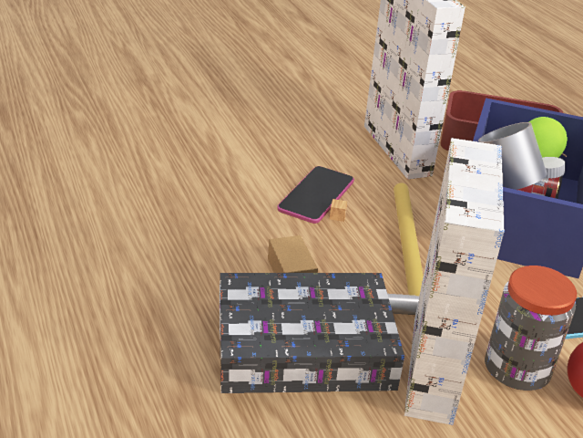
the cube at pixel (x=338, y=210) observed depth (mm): 1293
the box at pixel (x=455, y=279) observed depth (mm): 850
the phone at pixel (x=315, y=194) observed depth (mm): 1347
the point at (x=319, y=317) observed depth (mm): 1021
